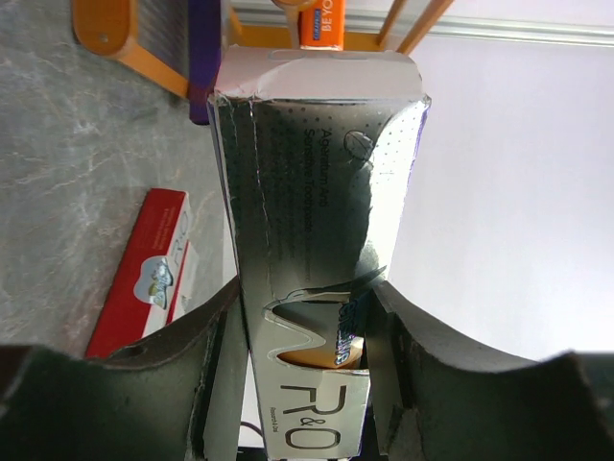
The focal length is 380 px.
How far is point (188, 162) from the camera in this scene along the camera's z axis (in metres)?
0.529

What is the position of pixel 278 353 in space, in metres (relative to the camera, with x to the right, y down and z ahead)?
(-0.011, 0.041, 0.126)

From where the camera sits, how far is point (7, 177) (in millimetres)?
216

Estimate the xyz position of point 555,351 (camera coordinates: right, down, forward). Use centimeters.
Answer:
(56.0, 27.4, 85.7)

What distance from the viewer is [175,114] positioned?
468mm

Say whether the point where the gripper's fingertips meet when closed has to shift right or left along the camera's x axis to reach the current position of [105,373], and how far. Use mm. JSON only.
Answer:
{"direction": "left", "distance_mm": 22}

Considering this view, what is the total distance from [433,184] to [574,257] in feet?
1.174

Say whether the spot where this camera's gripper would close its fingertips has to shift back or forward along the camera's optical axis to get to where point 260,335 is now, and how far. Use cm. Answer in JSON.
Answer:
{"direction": "back", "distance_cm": 2.9}

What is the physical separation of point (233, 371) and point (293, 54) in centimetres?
8.5

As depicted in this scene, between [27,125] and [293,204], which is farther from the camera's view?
[27,125]

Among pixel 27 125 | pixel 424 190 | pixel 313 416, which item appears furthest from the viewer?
pixel 424 190

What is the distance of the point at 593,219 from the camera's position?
0.808 meters

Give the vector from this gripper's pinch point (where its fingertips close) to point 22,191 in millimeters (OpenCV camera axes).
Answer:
(-177, -43, 79)

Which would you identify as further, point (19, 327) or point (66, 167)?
point (66, 167)

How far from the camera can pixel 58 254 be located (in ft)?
0.868

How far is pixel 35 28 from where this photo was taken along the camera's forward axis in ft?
0.759

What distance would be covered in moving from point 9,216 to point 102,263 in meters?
0.109

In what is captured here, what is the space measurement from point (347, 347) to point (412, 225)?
0.722m

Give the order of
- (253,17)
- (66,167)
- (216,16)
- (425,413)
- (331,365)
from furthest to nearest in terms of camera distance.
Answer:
(253,17)
(216,16)
(66,167)
(331,365)
(425,413)

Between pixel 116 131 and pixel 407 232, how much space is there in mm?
626

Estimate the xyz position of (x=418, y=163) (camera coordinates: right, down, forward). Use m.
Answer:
(0.225, -0.144, 0.795)

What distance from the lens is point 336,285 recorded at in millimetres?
109

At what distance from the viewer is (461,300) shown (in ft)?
2.771

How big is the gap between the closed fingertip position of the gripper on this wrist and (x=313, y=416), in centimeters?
5.6

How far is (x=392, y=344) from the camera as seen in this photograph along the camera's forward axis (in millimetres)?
90

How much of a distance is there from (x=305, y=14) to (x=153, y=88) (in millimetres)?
203

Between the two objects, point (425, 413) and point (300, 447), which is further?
point (300, 447)
